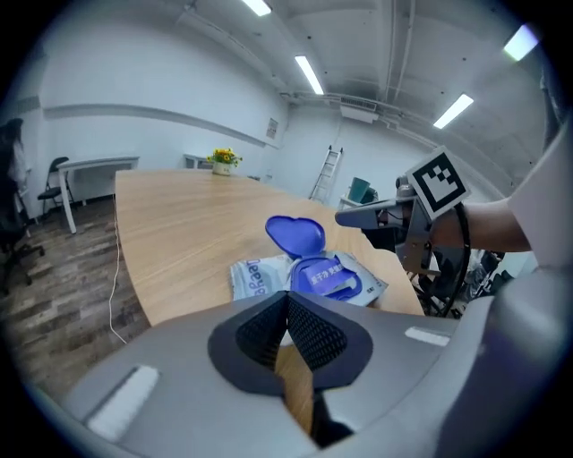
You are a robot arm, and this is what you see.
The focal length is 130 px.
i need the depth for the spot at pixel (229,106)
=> Depth: 221.1 centimeters.
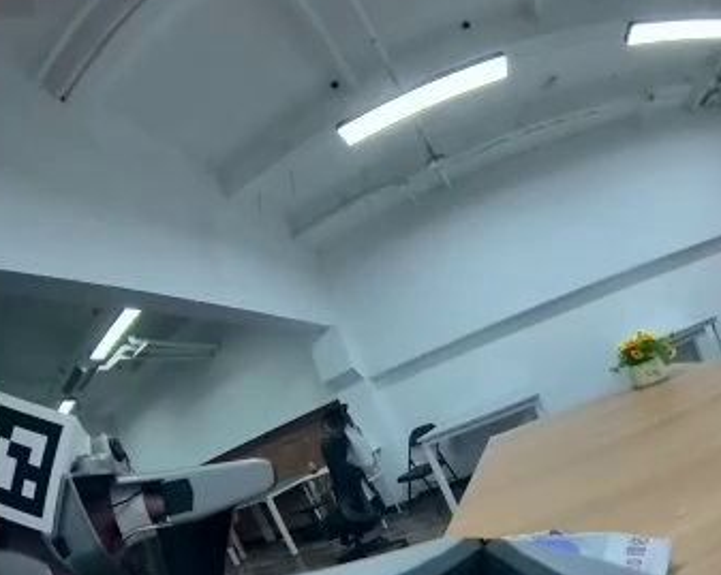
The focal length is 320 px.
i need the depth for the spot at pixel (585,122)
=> Depth: 280.3 centimeters.
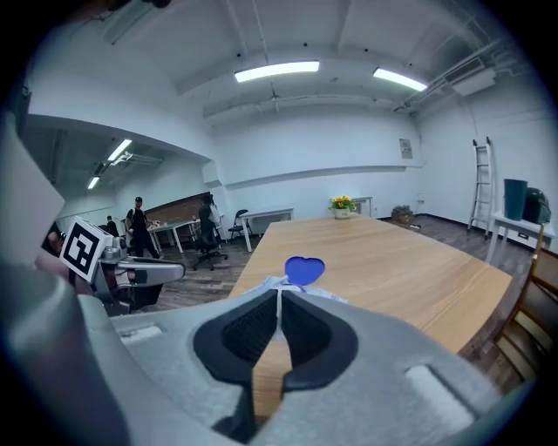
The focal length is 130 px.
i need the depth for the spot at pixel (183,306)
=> Depth: 112.8 centimeters.
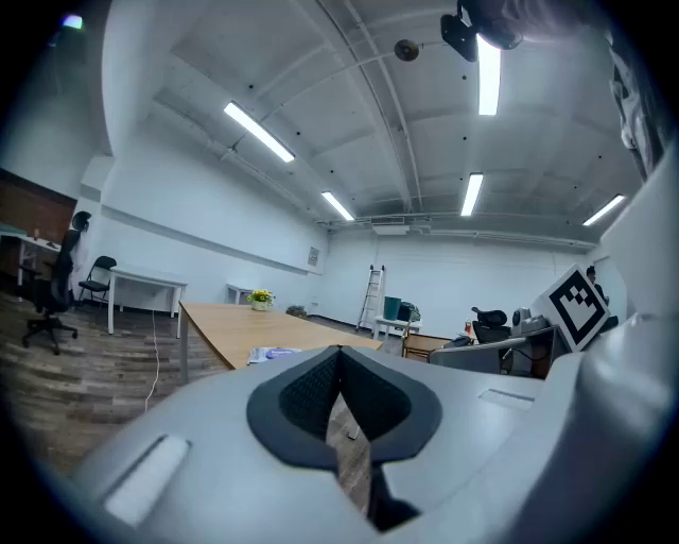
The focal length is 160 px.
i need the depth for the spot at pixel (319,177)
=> Depth: 294.8 centimeters.
